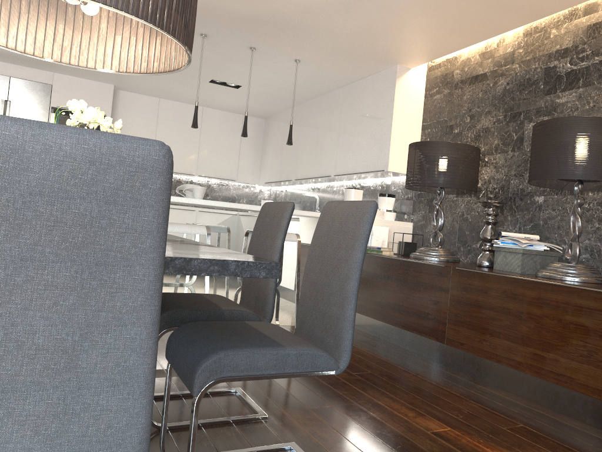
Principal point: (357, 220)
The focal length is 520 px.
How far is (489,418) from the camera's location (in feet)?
8.35

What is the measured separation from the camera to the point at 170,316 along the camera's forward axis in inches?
80.5

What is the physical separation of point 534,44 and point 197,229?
289cm

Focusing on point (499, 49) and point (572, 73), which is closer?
point (572, 73)

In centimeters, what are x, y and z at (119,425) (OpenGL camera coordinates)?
(-38, -33, -83)

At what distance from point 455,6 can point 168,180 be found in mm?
3328

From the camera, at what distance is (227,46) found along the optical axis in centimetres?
491

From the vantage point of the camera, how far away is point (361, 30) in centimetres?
424

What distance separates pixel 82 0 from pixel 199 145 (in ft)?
21.2

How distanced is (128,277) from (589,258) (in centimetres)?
322

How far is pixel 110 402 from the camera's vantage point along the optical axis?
0.82 m

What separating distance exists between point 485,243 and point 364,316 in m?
1.32

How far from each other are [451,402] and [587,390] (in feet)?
2.23

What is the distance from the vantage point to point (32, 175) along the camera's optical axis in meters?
0.72

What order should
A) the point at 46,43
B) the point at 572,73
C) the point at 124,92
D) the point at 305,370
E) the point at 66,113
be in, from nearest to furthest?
the point at 305,370
the point at 46,43
the point at 572,73
the point at 66,113
the point at 124,92

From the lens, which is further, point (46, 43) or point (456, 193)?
point (456, 193)

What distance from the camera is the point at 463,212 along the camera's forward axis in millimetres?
4508

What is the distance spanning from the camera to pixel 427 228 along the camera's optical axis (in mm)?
4920

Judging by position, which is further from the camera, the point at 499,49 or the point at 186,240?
the point at 499,49

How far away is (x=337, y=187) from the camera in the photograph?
652 cm

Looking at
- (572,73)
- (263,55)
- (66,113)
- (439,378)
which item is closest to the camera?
(439,378)

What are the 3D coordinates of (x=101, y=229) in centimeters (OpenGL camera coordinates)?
(-39, -1, -78)

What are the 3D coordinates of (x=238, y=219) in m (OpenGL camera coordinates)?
(-1.78, 0.02, -7.70)
